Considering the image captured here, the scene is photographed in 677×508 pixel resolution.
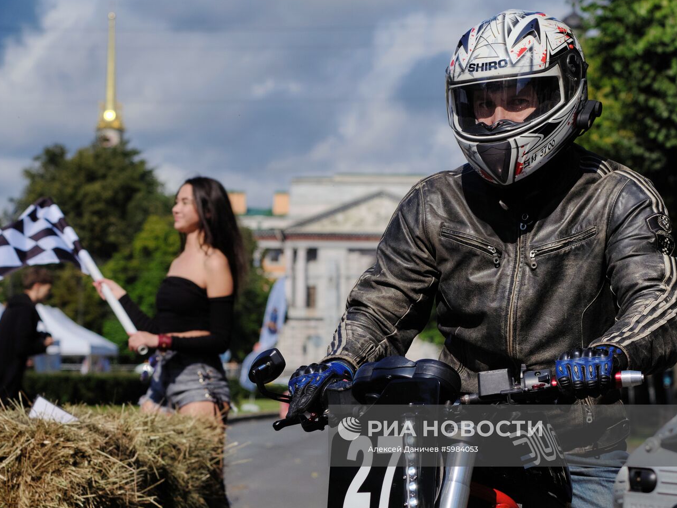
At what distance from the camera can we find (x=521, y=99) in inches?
109

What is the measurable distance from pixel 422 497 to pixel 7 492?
258 centimetres

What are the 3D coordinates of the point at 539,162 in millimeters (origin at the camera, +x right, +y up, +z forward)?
(575, 262, 2778)

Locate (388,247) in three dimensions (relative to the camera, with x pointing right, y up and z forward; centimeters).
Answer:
(16, 2, 305)

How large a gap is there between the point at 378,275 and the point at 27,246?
525 cm

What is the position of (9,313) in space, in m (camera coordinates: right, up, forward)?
(-2.82, -0.51, 8.29)

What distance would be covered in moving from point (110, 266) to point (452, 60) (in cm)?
5916

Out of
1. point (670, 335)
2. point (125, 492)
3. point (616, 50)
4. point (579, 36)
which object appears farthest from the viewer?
point (579, 36)

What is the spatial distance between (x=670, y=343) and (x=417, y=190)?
99 cm

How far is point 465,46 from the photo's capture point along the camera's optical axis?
277 centimetres

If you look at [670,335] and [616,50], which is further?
[616,50]

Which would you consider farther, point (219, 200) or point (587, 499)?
point (219, 200)

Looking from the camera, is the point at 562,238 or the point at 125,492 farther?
the point at 125,492

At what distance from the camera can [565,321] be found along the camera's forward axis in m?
2.70

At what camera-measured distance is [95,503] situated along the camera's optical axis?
4120 mm

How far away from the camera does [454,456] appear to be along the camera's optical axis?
209 cm

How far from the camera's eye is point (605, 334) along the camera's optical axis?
7.62 feet

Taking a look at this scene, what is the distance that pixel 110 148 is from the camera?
6807 centimetres

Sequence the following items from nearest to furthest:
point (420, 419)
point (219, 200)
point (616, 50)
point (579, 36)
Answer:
1. point (420, 419)
2. point (219, 200)
3. point (616, 50)
4. point (579, 36)

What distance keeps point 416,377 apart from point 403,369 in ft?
0.11

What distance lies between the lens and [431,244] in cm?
298

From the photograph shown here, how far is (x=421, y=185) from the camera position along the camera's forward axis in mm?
3113

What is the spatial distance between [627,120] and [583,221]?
15539 mm
